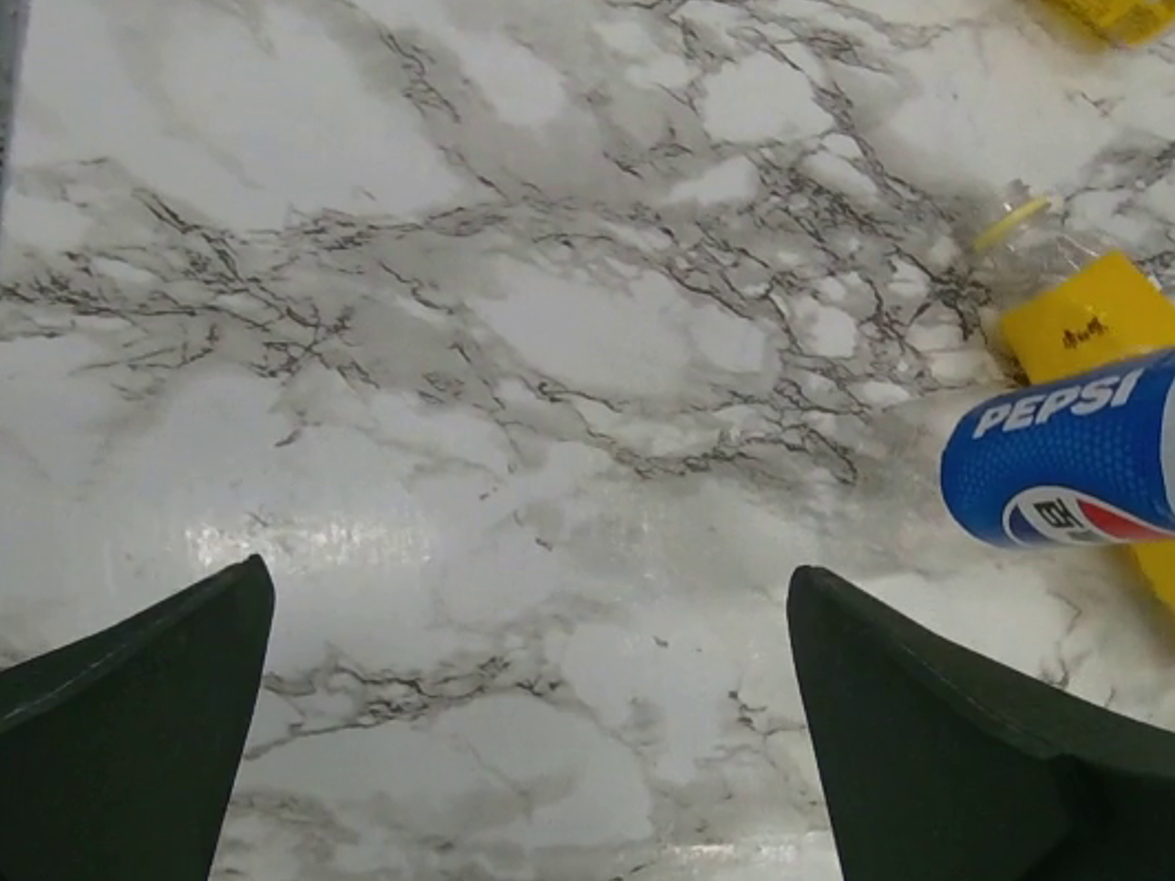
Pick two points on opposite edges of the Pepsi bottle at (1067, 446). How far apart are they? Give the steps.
Physical size ≈ 4.9 cm
Endpoints: (1055, 383), (1087, 543)
Size in pixels = √((1087 - 1055)² + (543 - 383)²) = 163 px
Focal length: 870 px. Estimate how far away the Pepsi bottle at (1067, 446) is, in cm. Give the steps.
Depth = focal length · physical size / size in pixels = 870 · 4.9 / 163 = 26.2 cm
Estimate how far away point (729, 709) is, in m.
0.308
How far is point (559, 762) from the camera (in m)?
0.290
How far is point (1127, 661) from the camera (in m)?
0.356
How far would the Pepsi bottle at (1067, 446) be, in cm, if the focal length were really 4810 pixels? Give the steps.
Depth = focal length · physical size / size in pixels = 4810 · 4.9 / 163 = 144.6 cm
